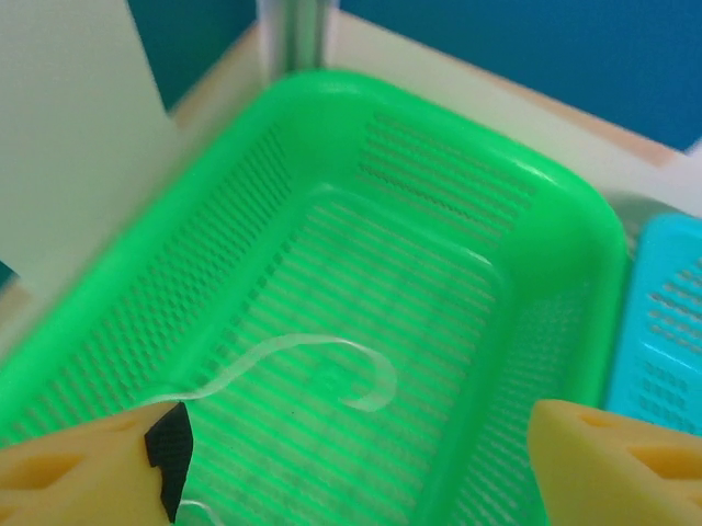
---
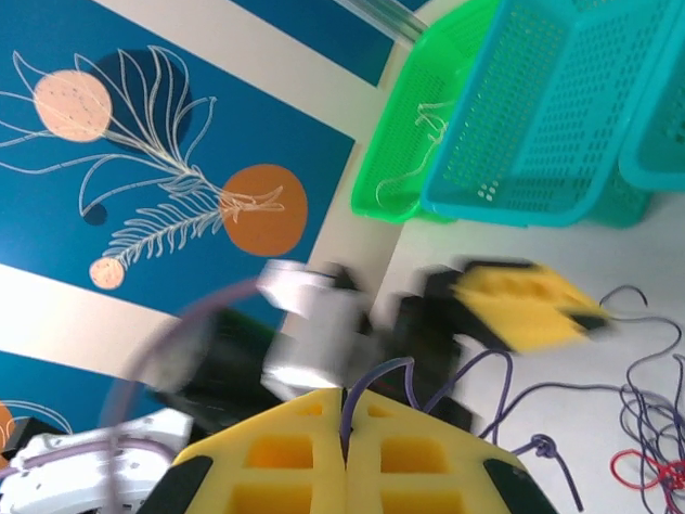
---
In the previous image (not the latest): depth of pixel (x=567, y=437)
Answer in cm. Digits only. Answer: 7.8
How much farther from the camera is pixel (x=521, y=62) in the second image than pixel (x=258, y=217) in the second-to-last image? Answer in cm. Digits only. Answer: 25.4
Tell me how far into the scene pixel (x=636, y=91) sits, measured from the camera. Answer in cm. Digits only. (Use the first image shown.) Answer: 25.5
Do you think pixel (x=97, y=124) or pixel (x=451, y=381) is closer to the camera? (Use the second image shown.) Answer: pixel (x=451, y=381)
